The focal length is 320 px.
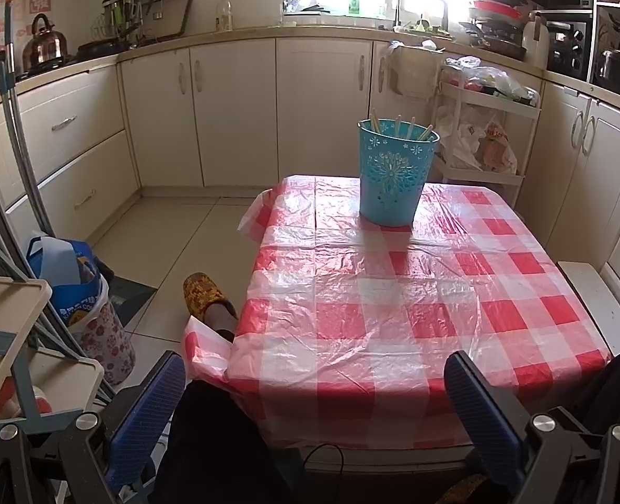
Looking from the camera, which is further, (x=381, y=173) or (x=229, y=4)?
(x=229, y=4)

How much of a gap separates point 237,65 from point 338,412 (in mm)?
1272

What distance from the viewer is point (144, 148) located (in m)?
1.369

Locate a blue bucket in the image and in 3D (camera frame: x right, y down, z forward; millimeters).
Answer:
(395,171), at (130, -125, 473)

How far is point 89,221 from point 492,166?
1.637 m

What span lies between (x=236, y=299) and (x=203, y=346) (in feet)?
2.063

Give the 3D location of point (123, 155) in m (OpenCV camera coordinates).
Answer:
(-0.895, -0.471, 1.309)

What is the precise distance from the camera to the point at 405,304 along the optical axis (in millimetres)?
389

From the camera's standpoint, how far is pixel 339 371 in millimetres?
305

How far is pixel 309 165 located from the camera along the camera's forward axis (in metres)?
1.365

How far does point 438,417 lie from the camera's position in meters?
0.295

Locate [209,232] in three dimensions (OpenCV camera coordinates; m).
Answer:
(-0.414, -0.081, 1.289)

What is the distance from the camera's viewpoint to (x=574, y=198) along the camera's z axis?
844 mm

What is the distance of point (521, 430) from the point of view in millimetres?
63

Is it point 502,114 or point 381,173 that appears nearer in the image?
point 381,173

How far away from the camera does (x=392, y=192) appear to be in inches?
19.58

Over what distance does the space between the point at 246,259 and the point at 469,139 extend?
904 mm

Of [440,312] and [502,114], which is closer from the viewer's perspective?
[440,312]

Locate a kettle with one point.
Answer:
[45,46]

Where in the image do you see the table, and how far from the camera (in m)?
[368, 332], 0.350 m
